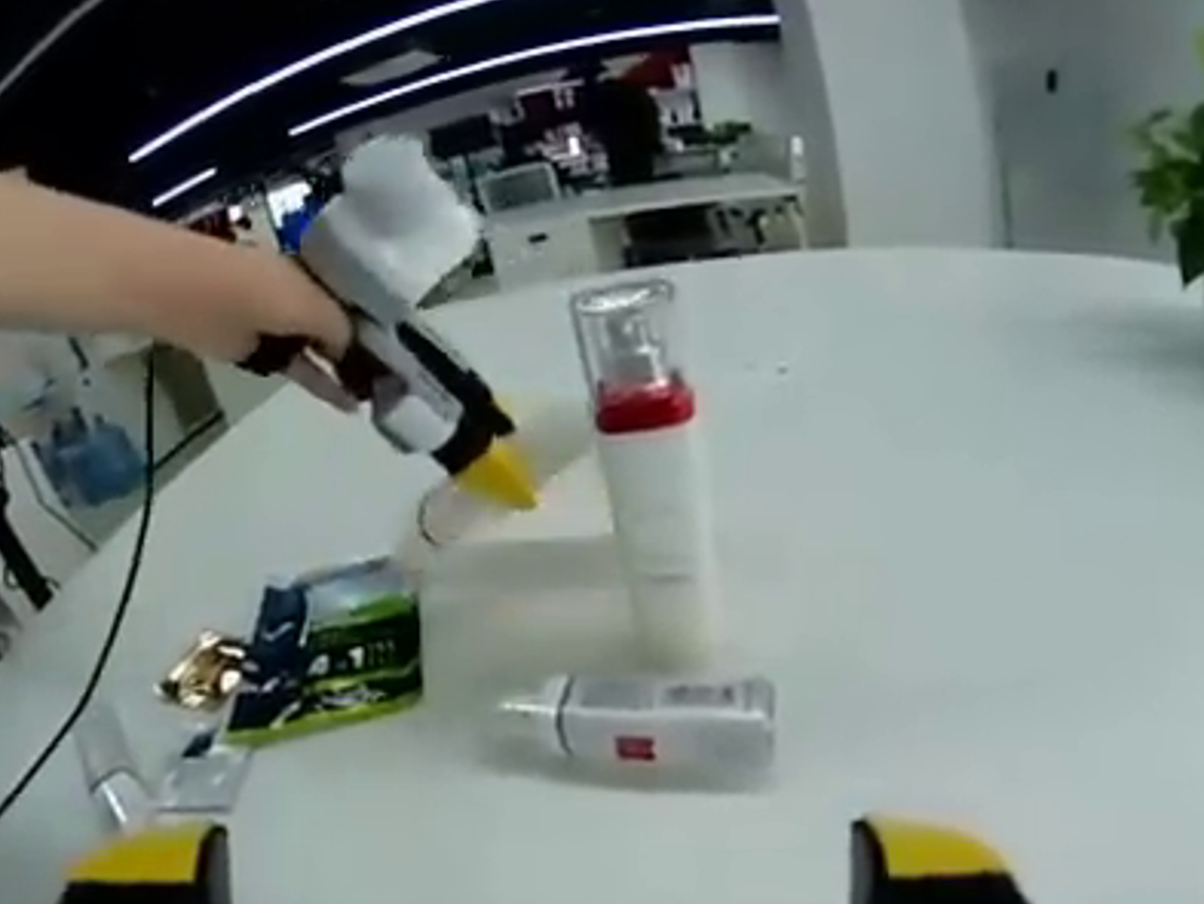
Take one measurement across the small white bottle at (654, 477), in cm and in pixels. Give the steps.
True span ≈ 3.7 cm
Edge pixels: (607, 486), (704, 468)
Span in the image = √((704 - 607)² + (486 - 468)²) = 99 px
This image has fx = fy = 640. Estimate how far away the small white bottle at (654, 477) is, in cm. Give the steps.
Depth = focal length × true span / span in the image = 640 × 3.7 / 99 = 23.9 cm
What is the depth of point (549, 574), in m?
0.371
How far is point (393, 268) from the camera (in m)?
0.258
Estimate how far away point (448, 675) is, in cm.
31.9
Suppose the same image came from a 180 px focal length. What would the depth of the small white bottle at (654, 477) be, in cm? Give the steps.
Depth = focal length × true span / span in the image = 180 × 3.7 / 99 = 6.7 cm
